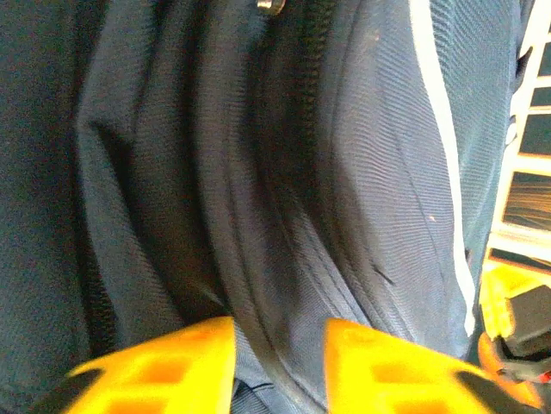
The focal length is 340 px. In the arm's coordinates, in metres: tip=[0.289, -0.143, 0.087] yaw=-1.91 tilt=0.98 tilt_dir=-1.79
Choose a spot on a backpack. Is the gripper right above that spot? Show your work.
Backpack: pixel (205, 107)
Going straight down, the gripper lands at: (274, 330)
Error right in the image ≈ -0.006 m
Error up in the image ≈ 0.059 m
Image right, in the arm's axes = (cos(yaw), sin(yaw)) = (cos(-1.91), sin(-1.91)) = (-0.333, -0.943)
Image up, in the arm's axes = (-sin(yaw), cos(yaw)) = (0.943, -0.333)
Move = error right × image right + error up × image up = -0.006 × (-0.333, -0.943) + 0.059 × (0.943, -0.333) = (0.058, -0.014) m
Target = tip + move = (0.289, -0.143) + (0.058, -0.014) = (0.347, -0.157) m
Distance to move = √(0.058² + (-0.014)²) = 0.060 m
Lined up (within 0.02 m)? 0.060 ≥ 0.02, so no
